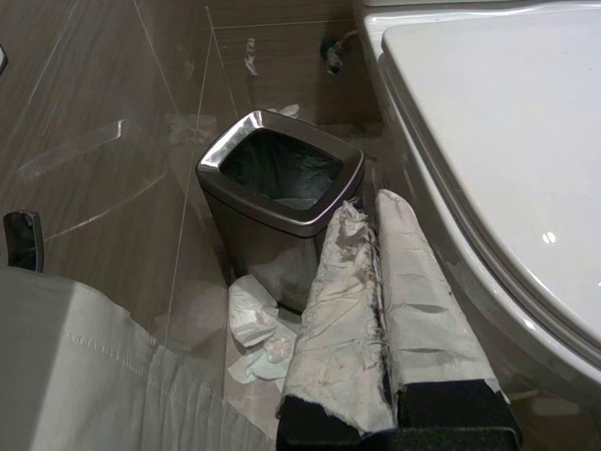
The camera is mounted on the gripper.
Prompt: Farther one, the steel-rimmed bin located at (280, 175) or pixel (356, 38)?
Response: Pixel (356, 38)

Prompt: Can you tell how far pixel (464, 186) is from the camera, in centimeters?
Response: Approximately 40.6 cm

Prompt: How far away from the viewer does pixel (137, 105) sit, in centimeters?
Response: Approximately 49.9 cm

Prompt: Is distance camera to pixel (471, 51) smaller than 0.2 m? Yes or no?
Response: No

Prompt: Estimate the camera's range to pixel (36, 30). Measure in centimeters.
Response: Approximately 33.0 cm

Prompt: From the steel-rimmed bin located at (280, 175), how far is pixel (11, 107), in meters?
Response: Approximately 0.491 m

